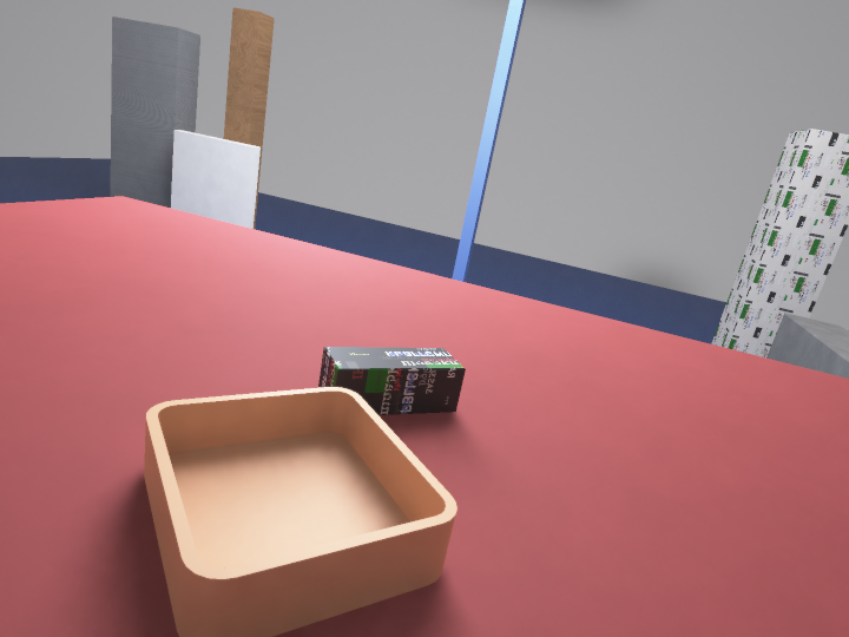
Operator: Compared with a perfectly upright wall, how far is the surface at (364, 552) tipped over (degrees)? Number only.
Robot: 0
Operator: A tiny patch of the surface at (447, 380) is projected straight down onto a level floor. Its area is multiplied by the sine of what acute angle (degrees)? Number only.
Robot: 0
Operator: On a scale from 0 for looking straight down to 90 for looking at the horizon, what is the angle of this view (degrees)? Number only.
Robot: 72
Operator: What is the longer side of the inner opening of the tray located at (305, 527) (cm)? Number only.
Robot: 10.9
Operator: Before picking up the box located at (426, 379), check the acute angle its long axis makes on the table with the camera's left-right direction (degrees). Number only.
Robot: 24
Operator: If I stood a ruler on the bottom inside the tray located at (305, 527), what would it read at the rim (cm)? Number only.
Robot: 2.6
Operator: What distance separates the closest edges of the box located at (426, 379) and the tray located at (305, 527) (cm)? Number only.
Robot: 2.0
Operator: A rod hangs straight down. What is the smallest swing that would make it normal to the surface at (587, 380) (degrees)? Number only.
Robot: 0
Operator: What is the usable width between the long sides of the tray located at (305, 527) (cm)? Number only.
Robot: 9.7
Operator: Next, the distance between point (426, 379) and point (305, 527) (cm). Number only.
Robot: 14.0
